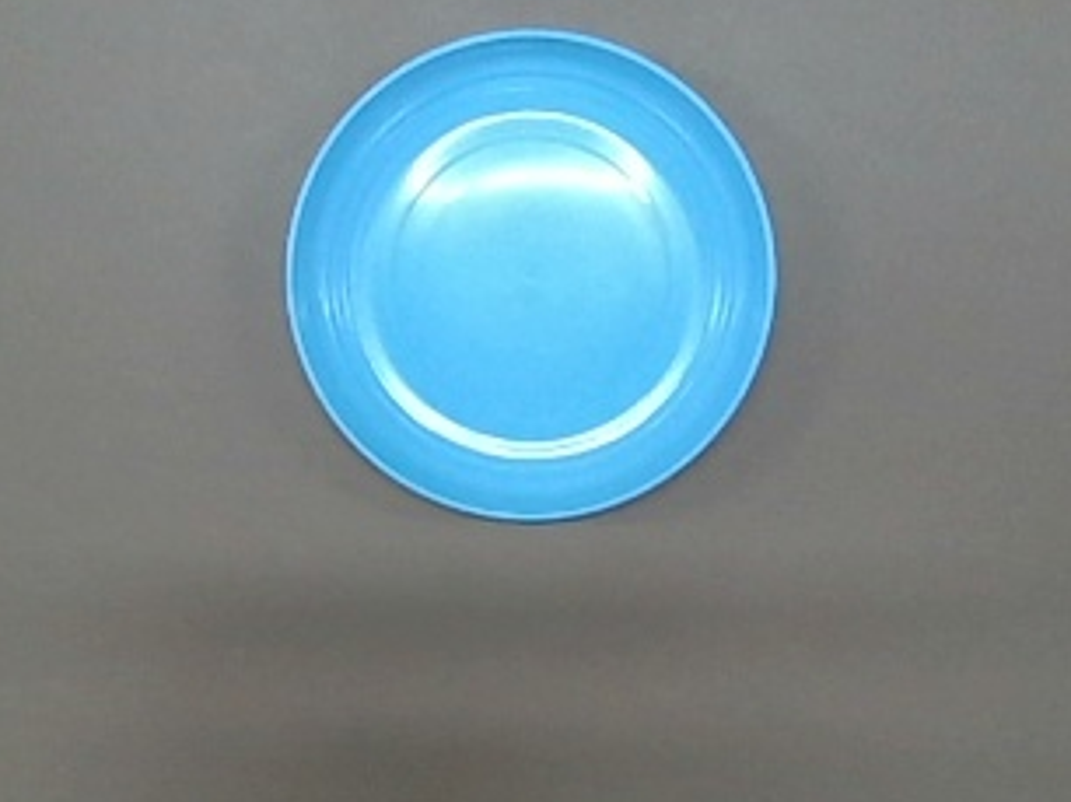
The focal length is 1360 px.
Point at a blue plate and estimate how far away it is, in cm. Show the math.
Pixel: (533, 274)
Edges: (288, 276), (775, 276)
Size in pixels = 775 - 288 = 487 px
Actual size: about 19.6 cm
Distance from the camera = focal length * actual size / size in pixels = 1360 * 19.6 / 487 = 54.7 cm
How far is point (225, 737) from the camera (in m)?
0.59
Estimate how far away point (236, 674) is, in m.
0.59
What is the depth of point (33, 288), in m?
0.58
